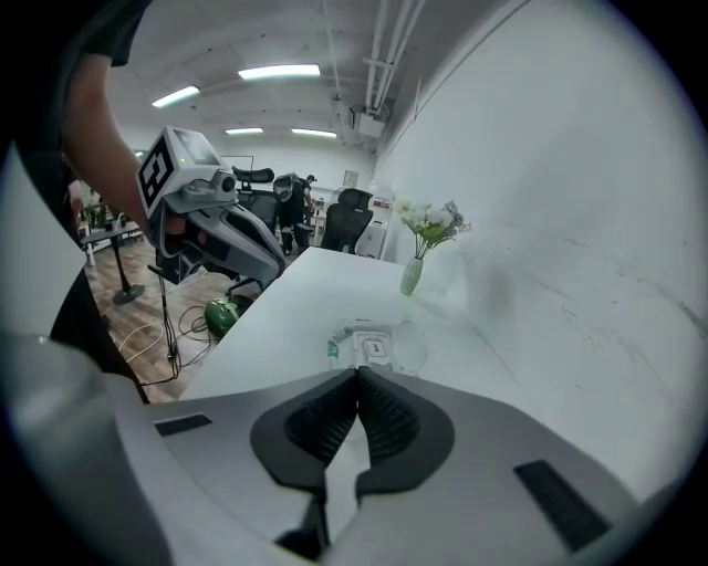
<question>I'd like the distance from the camera to the spot located at (367, 346). (Unit: cm) Format: JSON</question>
<answer>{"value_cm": 26.1}</answer>
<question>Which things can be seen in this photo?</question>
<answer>Flowers in a vase, a clear plastic container, office chairs, a hand-held device, cables, ceiling lights</answer>
<question>Depth check: which is nearer the camera, the point at (363, 285) or the point at (231, 311)? Format: JSON</question>
<answer>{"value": "point at (363, 285)"}</answer>
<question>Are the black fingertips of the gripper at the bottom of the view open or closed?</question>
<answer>The gripper is closed, with its fingertips touching.</answer>
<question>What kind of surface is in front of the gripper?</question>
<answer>A white tabletop</answer>
<question>Which object, the point at (326, 335) or the point at (488, 152), has more distance to the camera? Format: JSON</question>
<answer>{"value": "point at (488, 152)"}</answer>
